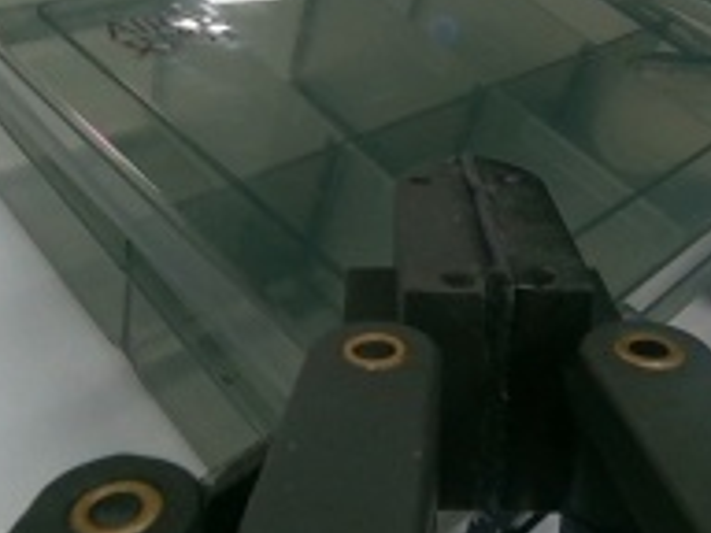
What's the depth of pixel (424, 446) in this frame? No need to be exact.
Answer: It's roughly 6 cm from the lens.
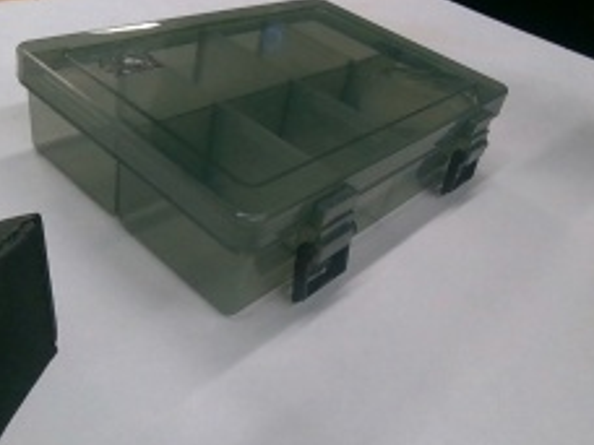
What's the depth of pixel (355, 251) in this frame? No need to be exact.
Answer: It's roughly 24 cm from the lens.
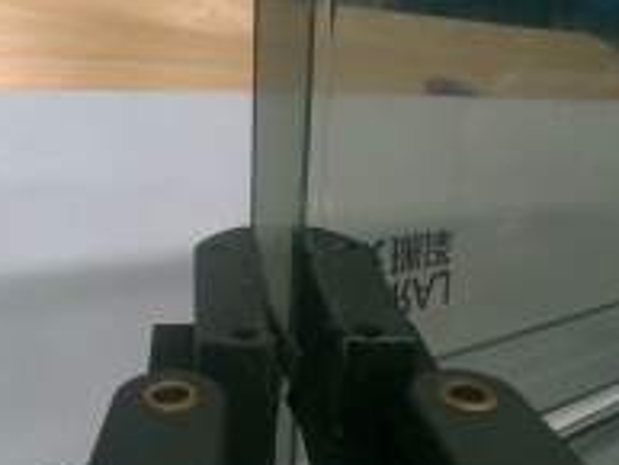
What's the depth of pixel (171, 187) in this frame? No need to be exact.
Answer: It's roughly 20 cm from the lens.
